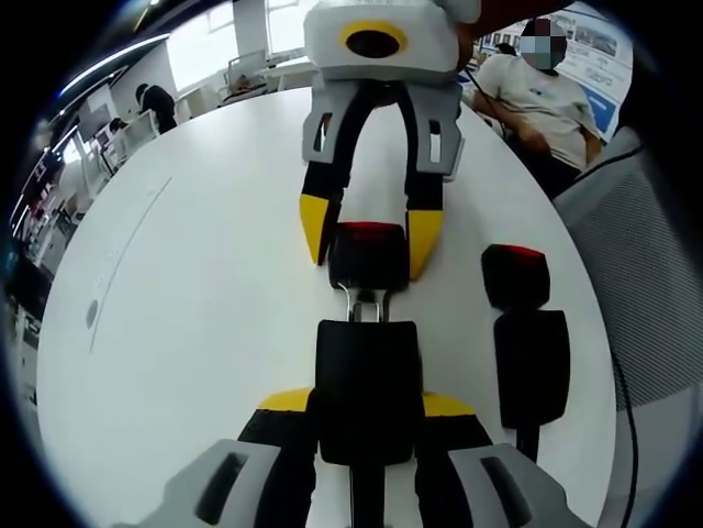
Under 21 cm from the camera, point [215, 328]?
Yes.
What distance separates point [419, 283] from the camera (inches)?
6.5
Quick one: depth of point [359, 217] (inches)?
7.7
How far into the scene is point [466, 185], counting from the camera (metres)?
0.227
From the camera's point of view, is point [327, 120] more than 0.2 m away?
No.
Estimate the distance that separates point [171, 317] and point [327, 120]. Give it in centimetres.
19.4
